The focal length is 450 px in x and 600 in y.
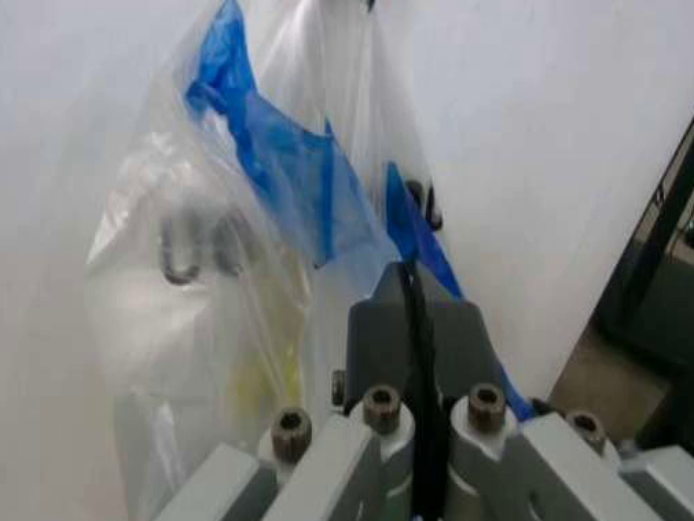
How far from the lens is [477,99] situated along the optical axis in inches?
15.01

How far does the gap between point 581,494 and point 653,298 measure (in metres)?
1.342

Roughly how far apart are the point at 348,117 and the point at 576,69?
242 mm

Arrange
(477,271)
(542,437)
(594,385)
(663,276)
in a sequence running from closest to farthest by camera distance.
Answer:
(542,437), (477,271), (594,385), (663,276)

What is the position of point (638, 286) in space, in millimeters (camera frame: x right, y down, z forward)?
(730, 49, 1079)

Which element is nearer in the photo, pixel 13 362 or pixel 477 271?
pixel 13 362

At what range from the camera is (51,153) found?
0.264m

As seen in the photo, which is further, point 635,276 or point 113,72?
point 635,276

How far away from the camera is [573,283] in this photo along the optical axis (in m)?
0.608

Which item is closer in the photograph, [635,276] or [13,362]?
[13,362]

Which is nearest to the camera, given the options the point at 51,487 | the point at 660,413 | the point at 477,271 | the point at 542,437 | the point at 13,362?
the point at 542,437

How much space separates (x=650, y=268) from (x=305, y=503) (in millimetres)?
1245

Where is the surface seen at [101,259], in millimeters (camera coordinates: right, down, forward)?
(-163, 0, 303)

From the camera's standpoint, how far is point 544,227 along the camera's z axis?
513 millimetres

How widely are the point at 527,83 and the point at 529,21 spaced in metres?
0.043

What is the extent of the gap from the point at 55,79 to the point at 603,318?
3.842ft

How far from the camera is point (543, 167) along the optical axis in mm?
462

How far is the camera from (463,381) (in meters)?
0.094

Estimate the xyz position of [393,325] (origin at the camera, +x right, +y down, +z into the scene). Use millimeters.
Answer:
(12, 12, 113)

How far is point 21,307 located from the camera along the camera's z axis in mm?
296

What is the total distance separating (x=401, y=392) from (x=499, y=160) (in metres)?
0.372

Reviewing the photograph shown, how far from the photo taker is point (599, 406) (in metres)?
0.944

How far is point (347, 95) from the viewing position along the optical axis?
314 mm
